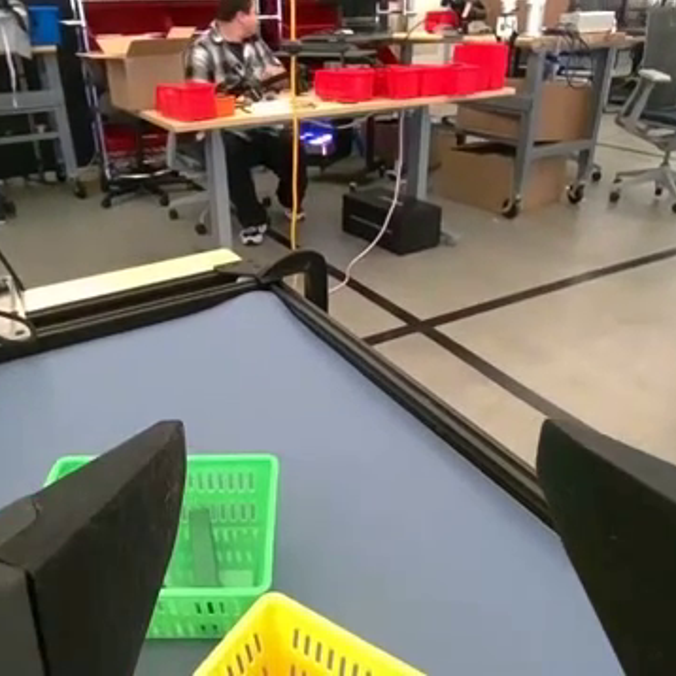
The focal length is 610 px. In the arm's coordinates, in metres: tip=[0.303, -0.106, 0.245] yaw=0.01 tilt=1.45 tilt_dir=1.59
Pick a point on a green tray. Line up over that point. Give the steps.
Green tray: pixel (231, 478)
Spot straight below the gripper: below the picture
Error right in the picture ≈ -0.069 m
Error up in the picture ≈ 0.233 m
Picture right, in the arm's axes = (cos(yaw), sin(yaw)) = (cos(0.01), sin(0.01)) = (1.000, 0.010)
Picture up, in the arm's axes = (-sin(yaw), cos(yaw)) = (-0.010, 1.000)
Move = error right * picture right + error up * picture up = -0.069 * (1.000, 0.010) + 0.233 * (-0.010, 1.000) = (-0.071, 0.232) m
Target = tip + move = (0.303, -0.106) + (-0.071, 0.232) = (0.232, 0.126) m
Distance to move = sqrt((-0.071)^2 + 0.232^2) = 0.243 m
Lined up before the move (within 0.02 m)? 0.243 >= 0.02, so no
